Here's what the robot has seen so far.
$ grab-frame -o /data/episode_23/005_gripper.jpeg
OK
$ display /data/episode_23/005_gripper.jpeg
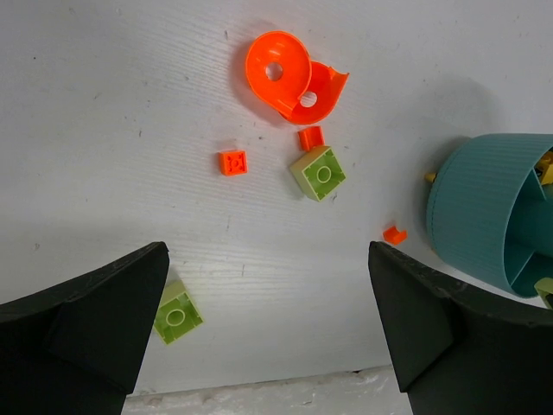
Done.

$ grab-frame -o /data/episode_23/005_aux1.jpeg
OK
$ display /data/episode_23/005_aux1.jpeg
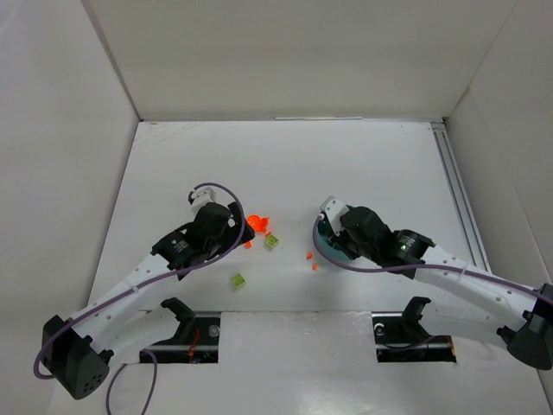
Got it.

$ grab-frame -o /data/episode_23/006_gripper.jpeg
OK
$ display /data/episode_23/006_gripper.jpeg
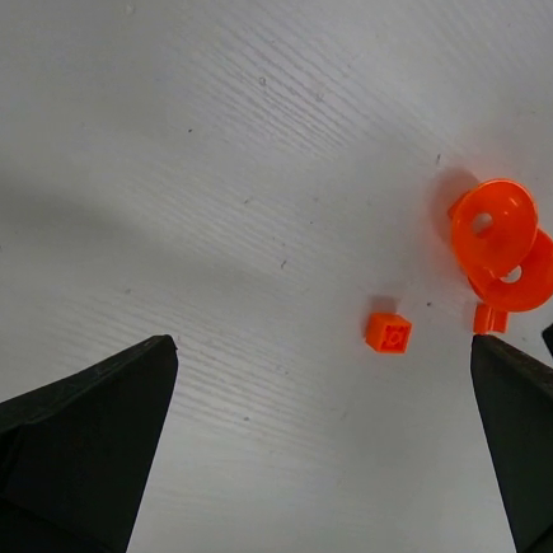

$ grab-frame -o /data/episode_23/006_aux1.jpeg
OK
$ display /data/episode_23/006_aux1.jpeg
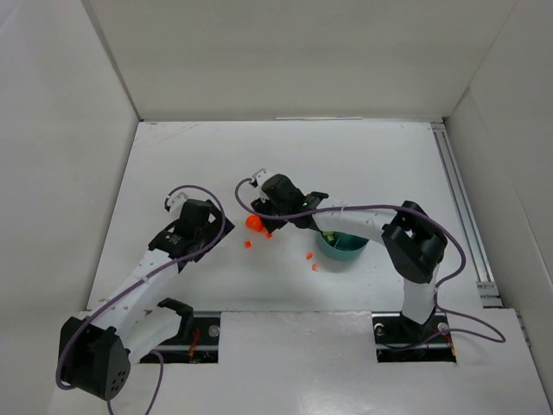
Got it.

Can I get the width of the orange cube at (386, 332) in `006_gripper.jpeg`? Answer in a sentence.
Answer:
Width-wise, the orange cube at (386, 332) in `006_gripper.jpeg` comes in at 21 millimetres.
